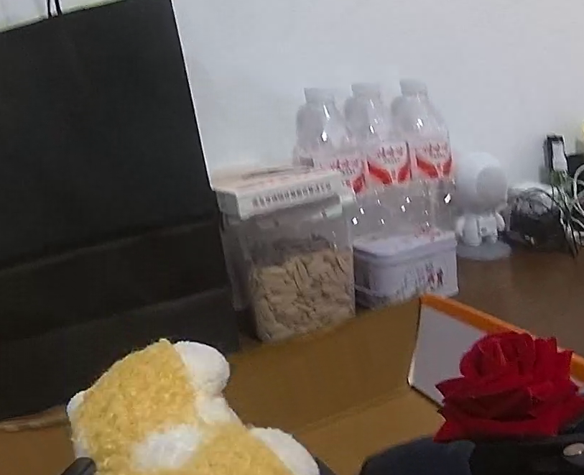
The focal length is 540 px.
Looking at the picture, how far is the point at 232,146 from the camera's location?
570 millimetres

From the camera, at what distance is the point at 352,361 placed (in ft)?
1.127

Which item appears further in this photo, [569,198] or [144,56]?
[569,198]

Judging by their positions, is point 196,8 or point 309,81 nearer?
point 196,8

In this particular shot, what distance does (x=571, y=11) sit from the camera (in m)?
0.761

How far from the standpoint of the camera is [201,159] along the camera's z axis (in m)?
0.433

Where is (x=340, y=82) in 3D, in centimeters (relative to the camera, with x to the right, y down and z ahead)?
(6.1, -18.1, 61.0)

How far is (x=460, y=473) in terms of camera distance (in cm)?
23.4

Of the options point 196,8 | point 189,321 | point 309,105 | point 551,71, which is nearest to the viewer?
point 189,321

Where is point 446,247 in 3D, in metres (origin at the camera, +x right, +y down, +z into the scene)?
(0.159, 0.006, 0.537)

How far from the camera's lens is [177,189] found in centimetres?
43.2

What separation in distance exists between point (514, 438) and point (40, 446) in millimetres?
246

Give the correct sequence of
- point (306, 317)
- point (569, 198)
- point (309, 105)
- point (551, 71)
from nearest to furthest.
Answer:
point (306, 317)
point (309, 105)
point (569, 198)
point (551, 71)

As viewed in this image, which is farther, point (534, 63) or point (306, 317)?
point (534, 63)

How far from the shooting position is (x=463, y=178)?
636mm

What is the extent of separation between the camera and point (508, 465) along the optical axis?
158 mm

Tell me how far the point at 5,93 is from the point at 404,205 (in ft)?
1.386

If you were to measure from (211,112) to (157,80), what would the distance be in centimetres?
14.6

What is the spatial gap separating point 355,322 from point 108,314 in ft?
0.695

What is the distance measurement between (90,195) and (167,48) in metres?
0.136

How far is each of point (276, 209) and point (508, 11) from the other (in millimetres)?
544

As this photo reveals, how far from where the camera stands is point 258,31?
0.563 metres

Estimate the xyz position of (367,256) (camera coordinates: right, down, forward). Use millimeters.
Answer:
(73, 17, 519)
